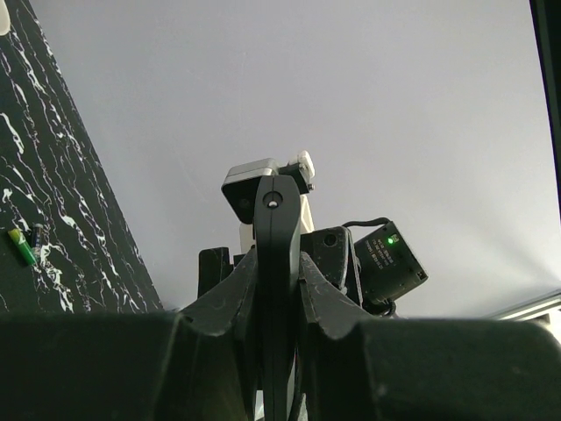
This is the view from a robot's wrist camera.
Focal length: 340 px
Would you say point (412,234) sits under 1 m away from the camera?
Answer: yes
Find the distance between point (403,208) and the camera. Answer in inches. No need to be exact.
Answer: approximately 31 in
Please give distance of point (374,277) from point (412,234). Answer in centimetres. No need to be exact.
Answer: approximately 57 cm
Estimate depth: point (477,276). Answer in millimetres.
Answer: approximately 833 mm
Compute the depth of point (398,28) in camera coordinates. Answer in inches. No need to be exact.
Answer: approximately 28 in
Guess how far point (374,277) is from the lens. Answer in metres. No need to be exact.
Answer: approximately 0.28 m
